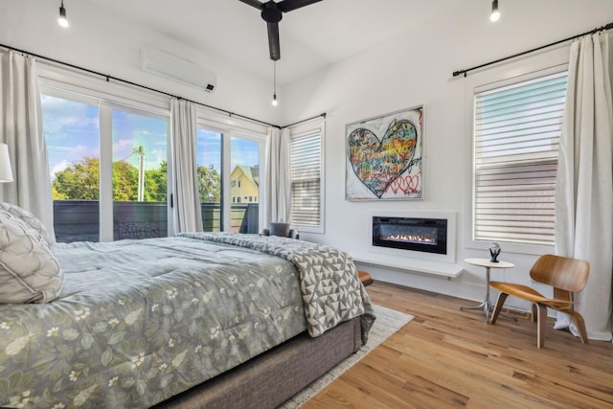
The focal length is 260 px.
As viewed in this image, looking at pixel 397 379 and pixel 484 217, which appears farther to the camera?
pixel 484 217

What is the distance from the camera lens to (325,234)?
4438 mm

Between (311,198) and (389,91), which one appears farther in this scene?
(311,198)

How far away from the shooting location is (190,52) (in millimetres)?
3732

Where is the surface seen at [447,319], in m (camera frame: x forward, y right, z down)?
(2.51, 1.34, 1.09)

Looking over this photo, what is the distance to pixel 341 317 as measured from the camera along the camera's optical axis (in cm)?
168

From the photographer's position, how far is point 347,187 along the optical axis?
4.09 meters

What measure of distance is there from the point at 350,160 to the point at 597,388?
323cm

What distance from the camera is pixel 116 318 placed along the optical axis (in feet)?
2.94

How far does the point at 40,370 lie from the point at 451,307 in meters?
3.12

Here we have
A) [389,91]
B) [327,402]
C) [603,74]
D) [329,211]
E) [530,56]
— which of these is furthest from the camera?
[329,211]

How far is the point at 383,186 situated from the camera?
3.67m

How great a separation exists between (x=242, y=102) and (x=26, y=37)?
2.51 metres

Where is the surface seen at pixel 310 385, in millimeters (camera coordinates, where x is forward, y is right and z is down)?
(1588, 26, 1089)

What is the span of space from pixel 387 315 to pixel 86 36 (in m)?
4.34

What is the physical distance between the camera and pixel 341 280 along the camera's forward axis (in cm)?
172

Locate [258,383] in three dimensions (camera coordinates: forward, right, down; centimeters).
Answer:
(126, -23, 85)

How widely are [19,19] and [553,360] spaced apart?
5.35m

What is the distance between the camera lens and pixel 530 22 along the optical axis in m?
2.65

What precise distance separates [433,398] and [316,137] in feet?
12.7

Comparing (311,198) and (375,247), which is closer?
(375,247)

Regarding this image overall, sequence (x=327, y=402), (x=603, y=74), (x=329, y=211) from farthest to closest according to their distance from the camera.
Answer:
(x=329, y=211) → (x=603, y=74) → (x=327, y=402)

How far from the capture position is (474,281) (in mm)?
2969
